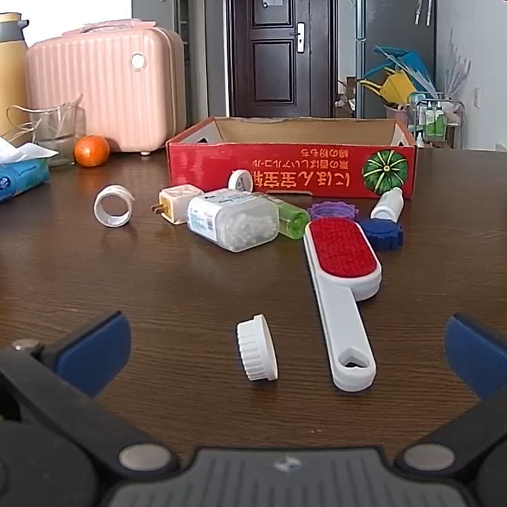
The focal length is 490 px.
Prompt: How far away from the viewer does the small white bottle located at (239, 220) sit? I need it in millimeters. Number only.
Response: 469

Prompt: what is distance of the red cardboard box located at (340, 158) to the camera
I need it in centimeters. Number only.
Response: 61.3

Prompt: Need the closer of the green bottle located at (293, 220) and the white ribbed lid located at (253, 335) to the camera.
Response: white ribbed lid

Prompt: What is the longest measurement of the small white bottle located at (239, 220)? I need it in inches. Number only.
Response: 3.8

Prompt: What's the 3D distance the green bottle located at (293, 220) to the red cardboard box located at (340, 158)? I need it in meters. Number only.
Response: 0.149

